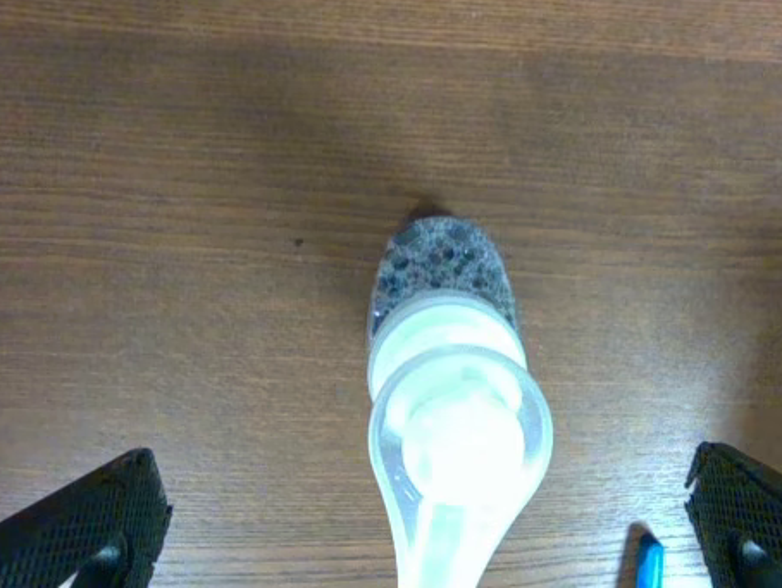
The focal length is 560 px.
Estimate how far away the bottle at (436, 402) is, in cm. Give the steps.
Real size ≈ 3.3 cm
Edge pixels: (374, 402), (545, 402)
Size in the image = 545 - 374 = 171 px
Distance = focal length * real size / size in the image = 560 * 3.3 / 171 = 10.8 cm
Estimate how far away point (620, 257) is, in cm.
27.1
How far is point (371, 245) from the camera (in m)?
0.267
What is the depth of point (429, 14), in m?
0.257
